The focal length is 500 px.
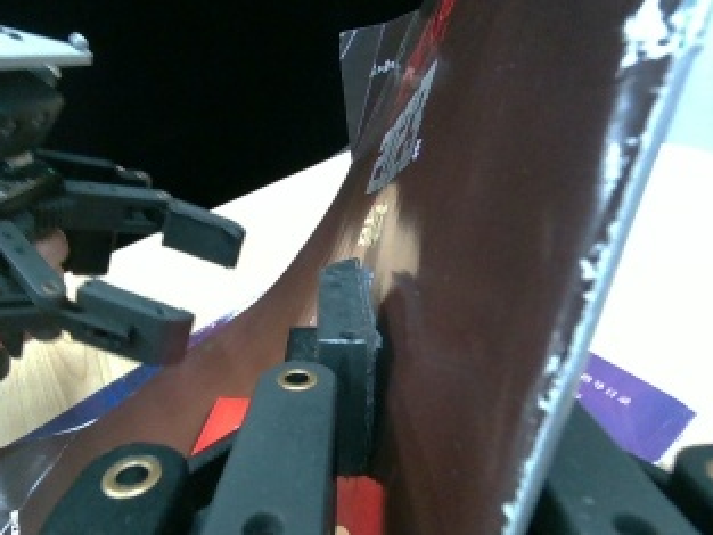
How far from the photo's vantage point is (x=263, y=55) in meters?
1.329

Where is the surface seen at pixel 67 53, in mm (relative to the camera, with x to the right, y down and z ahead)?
(-123, -92, 205)

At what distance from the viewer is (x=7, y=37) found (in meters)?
0.189

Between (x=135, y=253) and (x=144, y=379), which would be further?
(x=135, y=253)

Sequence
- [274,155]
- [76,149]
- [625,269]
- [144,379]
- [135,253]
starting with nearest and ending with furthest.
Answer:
[144,379]
[625,269]
[135,253]
[76,149]
[274,155]

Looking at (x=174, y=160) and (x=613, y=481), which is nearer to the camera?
(x=613, y=481)

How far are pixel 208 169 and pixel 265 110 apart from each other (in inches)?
9.31

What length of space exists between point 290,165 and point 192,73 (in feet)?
1.369

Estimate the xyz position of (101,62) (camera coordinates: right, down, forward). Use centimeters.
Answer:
(-58.8, -47.3, 111.0)

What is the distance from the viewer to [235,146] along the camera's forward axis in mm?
1419

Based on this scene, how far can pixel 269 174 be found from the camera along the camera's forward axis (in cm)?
153.7

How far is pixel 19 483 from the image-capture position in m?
0.210

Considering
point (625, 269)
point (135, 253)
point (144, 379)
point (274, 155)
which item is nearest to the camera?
point (144, 379)

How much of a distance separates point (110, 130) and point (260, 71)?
0.428 metres

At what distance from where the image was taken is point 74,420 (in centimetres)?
23.4

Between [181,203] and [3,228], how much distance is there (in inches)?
3.27

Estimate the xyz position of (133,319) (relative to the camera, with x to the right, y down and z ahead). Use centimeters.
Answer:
(-7.6, 1.8, 16.6)

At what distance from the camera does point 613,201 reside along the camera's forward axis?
45 millimetres

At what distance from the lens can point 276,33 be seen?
1.320 meters

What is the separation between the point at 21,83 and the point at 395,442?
0.213 meters

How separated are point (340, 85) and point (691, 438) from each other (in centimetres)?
144.8

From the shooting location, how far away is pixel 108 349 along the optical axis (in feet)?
0.561

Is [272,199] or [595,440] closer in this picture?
[595,440]
